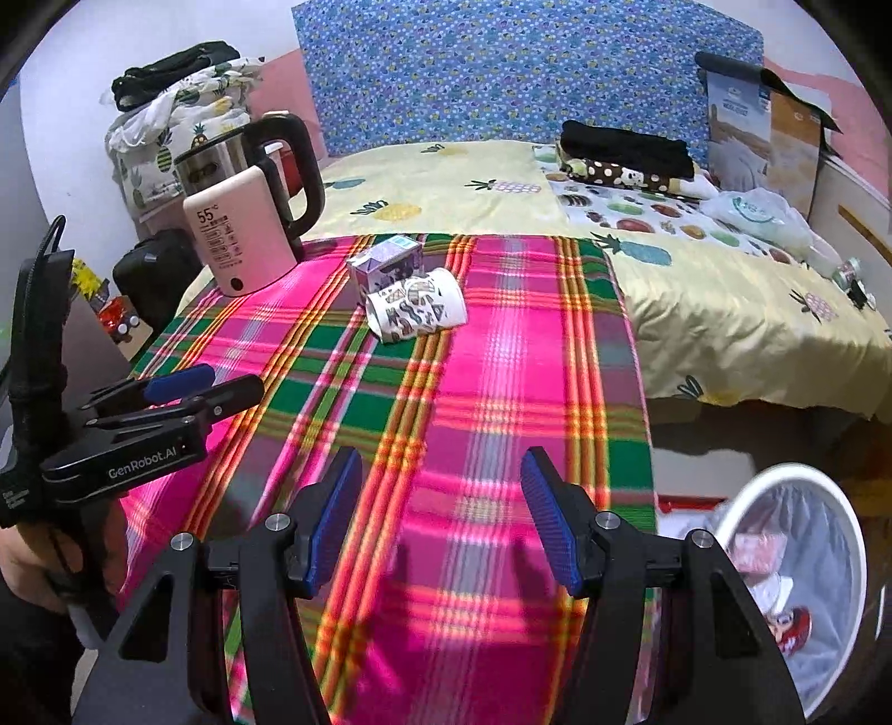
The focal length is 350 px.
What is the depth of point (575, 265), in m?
0.36
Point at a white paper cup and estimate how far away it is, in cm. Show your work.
Position in the image: (410, 308)
Opposite edges: (405, 278), (423, 334)
Size in the image = √((423 - 405)² + (334 - 278)²) = 59 px
True size ≈ 5.4 cm
Depth = focal length × true size / size in the image = 350 × 5.4 / 59 = 32.0 cm
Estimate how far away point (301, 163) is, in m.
0.34
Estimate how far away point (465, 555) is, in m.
0.18
